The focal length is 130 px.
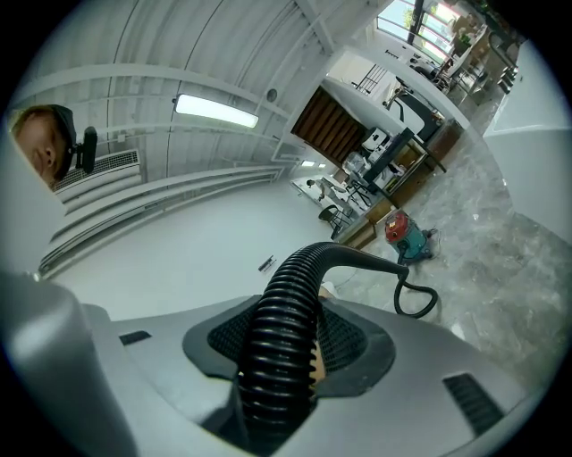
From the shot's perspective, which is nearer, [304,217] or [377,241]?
[377,241]

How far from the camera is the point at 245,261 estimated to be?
5.613 ft

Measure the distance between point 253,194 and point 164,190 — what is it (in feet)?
5.604

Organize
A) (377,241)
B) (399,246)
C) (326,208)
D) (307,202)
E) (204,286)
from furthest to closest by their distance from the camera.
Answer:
(307,202), (326,208), (377,241), (204,286), (399,246)

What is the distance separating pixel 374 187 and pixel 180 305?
403.7cm

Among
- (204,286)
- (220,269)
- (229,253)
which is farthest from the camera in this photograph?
(229,253)

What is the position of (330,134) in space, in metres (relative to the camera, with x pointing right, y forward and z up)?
(1.143, 3.155, 2.616)

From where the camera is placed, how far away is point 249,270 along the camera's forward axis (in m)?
1.664

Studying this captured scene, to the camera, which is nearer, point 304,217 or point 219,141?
point 219,141

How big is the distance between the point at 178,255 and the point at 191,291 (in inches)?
17.78

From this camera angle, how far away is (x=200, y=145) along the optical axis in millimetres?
1567

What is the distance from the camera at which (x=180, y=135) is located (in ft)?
3.976

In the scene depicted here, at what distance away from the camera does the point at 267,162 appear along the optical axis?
321.3 centimetres

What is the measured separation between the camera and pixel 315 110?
251.1 cm

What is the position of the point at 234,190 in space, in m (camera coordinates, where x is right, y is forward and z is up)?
(-1.076, 2.550, 0.791)

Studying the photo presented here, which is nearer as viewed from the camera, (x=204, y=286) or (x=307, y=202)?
(x=204, y=286)

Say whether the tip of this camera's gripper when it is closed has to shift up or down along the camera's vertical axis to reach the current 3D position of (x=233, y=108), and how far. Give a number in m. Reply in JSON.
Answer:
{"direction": "up", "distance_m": 1.503}

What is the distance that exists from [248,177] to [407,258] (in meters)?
2.777

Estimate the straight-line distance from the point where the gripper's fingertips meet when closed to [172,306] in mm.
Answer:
1558

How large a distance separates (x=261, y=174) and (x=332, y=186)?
2210 millimetres

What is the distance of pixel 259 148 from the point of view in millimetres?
2661

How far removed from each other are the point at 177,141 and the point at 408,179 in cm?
352.3

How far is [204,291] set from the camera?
122.3 cm

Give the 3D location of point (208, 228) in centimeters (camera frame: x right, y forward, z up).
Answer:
(-111.2, 173.1, 1.4)

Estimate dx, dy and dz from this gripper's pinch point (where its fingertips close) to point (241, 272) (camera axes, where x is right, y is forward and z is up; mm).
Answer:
(-572, 1485, -480)

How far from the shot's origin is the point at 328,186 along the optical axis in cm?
384.1

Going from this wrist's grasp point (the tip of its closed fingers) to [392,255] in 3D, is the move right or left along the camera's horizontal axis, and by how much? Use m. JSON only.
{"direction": "right", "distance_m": 1.236}
